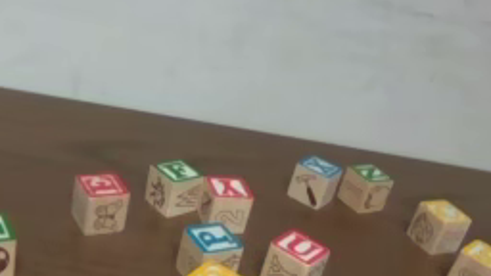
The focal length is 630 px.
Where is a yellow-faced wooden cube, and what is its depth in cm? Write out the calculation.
Position in the image: (440, 223)
Endpoints: (426, 251), (450, 203)
Apparent size = √((450 − 426)² + (251 − 203)²) = 54 px
Real size ≈ 4.2 cm
Depth = focal length × real size / apparent size = 630 × 4.2 / 54 = 49.0 cm
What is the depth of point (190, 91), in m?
0.611
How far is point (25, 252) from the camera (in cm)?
39.5
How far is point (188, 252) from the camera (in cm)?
38.8
